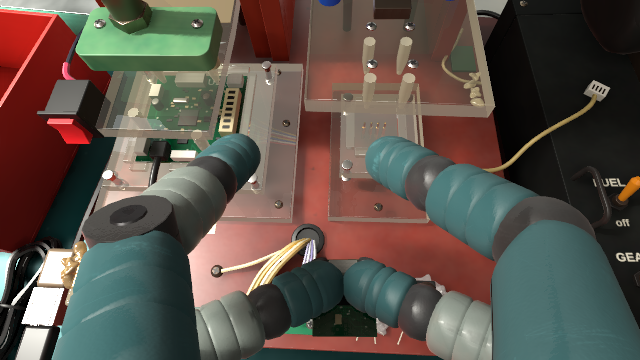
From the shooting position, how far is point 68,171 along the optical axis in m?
0.286

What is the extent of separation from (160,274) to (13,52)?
1.175 ft

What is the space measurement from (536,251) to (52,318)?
0.757ft

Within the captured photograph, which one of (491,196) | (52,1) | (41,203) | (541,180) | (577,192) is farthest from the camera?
(52,1)

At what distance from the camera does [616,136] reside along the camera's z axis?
0.677 ft

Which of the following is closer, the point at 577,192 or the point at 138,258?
the point at 138,258

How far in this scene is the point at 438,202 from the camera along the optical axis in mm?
88

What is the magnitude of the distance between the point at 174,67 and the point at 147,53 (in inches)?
0.49

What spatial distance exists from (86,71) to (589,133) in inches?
14.06

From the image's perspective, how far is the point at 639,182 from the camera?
175 mm

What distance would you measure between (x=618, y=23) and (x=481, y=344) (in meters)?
0.182

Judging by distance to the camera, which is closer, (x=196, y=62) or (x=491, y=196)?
(x=491, y=196)

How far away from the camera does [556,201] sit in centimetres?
7.5

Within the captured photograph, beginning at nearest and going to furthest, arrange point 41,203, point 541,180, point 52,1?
point 541,180, point 41,203, point 52,1

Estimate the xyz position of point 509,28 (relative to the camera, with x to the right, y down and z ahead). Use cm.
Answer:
(13.4, -10.7, 25.7)

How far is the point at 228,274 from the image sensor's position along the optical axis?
19.9 cm

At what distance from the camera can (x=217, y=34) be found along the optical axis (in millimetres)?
177

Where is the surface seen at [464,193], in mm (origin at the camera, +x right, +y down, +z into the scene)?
(33, 3, 84)

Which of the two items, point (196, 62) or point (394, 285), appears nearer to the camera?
point (394, 285)

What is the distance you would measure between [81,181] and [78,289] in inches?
10.45

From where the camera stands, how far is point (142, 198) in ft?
0.271

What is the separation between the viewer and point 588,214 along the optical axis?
0.189m

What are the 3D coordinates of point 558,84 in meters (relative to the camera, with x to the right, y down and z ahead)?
(0.146, -0.059, 0.222)
